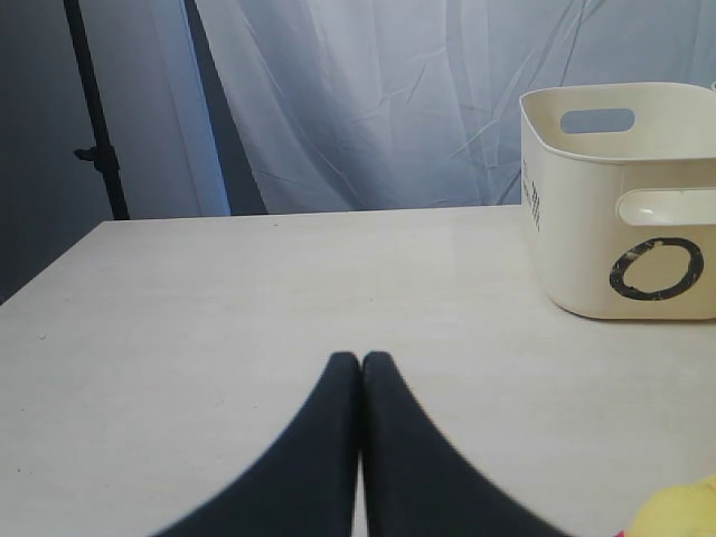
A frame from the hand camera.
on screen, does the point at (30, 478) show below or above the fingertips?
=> The point at (30, 478) appears below the fingertips in the picture.
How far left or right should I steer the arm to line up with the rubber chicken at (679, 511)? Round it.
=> 14 cm right, more or less.
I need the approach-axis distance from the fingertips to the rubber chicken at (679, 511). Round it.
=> The rubber chicken at (679, 511) is 8 cm ahead.
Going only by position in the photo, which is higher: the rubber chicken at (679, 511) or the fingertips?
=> In the photo, the fingertips appear higher than the rubber chicken at (679, 511).
